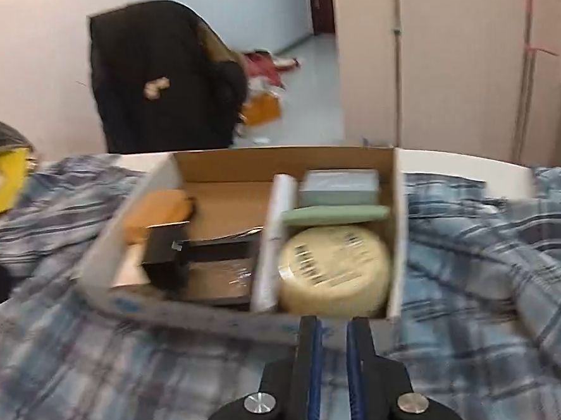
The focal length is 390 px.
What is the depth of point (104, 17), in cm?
112.8
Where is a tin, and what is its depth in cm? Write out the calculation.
Pixel: (336, 271)
Edge pixels: (278, 272), (390, 272)
Size in the image = 390 − 278 = 112 px
Real size ≈ 6.8 cm
Distance from the camera = focal length × real size ÷ size in the image = 390 × 6.8 ÷ 112 = 23.7 cm
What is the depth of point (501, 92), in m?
1.355
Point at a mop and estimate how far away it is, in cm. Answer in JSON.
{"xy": [396, 28], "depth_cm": 135.3}
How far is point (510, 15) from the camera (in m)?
1.161
